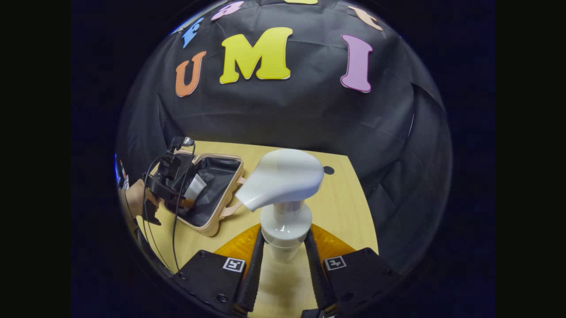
Query: What distance separates the point at [227, 116] from the camera? Report lengths in millimetres.
Result: 655 mm
Query: What distance separates the point at [221, 148] from the camera? Report lengths in millimetres.
Result: 700 mm
Query: What distance separates the point at [180, 222] from the camera? Report lengths in millimetres.
Result: 352 mm
Query: What distance separates the point at [259, 90] from the camera? Report lengths in millimetres.
Result: 548 mm
